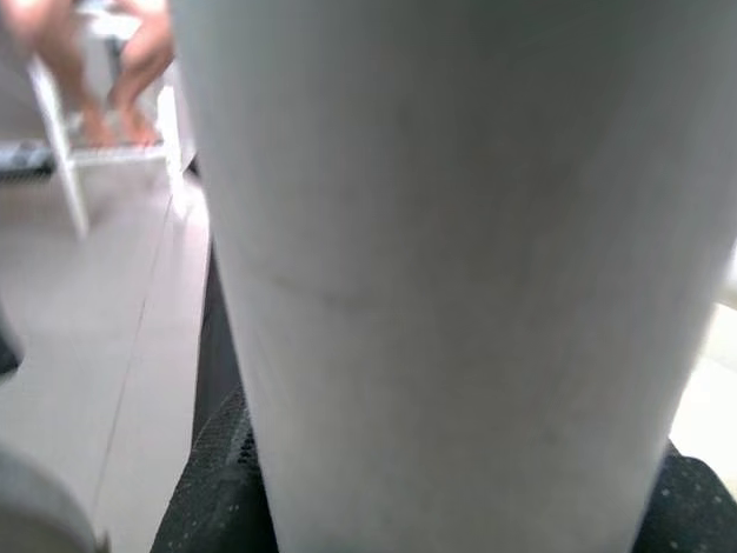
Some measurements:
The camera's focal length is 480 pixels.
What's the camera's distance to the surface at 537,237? 4.4 centimetres or so.
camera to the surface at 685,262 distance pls Its depth is about 4.7 centimetres.
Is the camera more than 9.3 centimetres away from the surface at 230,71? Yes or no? No
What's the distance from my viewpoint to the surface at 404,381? 5.1 centimetres from the camera.
